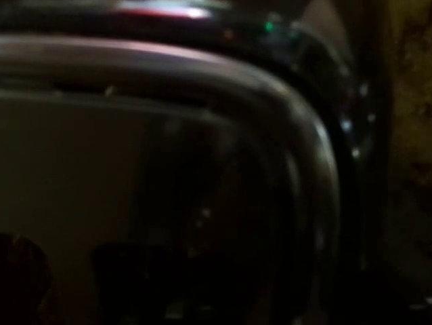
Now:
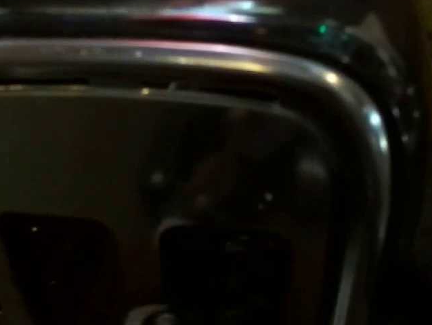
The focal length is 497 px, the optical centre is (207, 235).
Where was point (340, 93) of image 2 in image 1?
moved
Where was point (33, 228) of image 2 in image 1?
moved
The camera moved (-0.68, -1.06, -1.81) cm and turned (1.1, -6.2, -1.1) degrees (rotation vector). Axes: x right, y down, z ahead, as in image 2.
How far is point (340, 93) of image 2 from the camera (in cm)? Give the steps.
Same point in image 1: it moved, so can't triangulate
Depth by eye ≈ 10.5 cm
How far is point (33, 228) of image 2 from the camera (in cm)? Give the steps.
Same point in image 1: it moved, so can't triangulate
Depth by eye ≈ 14.8 cm
